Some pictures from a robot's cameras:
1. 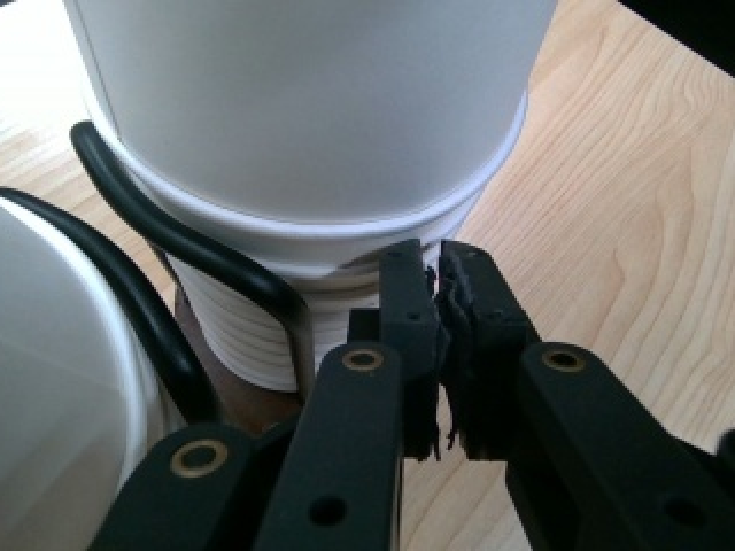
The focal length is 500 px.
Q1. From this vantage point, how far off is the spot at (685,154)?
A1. 12.0 inches.

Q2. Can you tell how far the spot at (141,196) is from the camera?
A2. 4.0 inches.

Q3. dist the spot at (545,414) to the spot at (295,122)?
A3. 2.2 inches.

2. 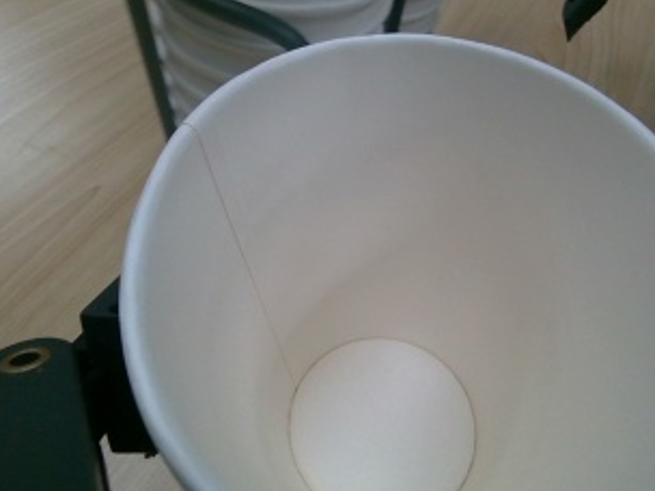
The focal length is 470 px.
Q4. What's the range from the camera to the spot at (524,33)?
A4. 14.6 inches.

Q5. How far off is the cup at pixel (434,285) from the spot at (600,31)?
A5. 15.2 inches.

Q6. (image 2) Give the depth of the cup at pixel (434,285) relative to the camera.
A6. 4.9 inches.

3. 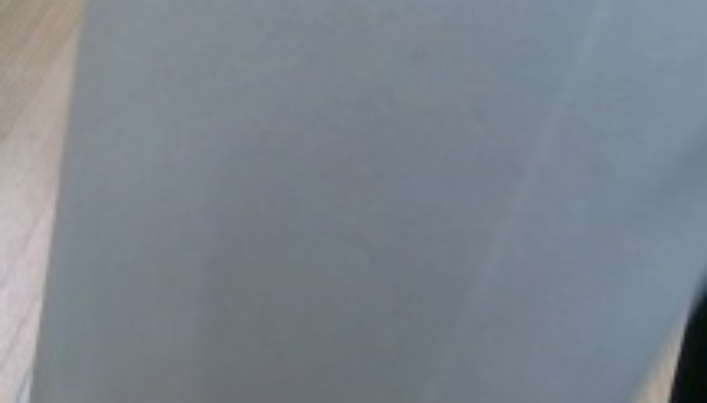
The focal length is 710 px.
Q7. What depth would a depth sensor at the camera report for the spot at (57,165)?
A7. 7.3 inches.

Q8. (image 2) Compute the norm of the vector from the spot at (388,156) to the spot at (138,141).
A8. 8.2 inches.

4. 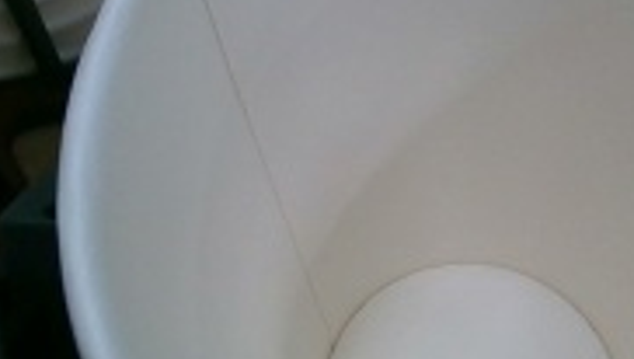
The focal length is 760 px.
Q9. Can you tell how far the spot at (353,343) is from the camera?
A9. 5.9 inches.

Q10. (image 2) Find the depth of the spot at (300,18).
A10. 5.5 inches.

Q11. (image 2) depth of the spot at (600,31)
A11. 15.2 inches.

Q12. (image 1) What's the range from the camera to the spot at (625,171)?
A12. 11.5 inches.

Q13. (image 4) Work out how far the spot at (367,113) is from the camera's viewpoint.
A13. 4.1 inches.

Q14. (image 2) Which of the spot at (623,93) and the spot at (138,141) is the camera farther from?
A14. The spot at (623,93).

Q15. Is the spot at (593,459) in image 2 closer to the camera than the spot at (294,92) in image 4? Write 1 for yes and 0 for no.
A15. 1

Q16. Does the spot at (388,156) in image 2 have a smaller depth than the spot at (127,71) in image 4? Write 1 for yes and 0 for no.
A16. 0

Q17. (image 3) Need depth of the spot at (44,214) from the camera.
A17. 6.9 inches.

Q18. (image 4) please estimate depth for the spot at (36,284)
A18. 3.0 inches.

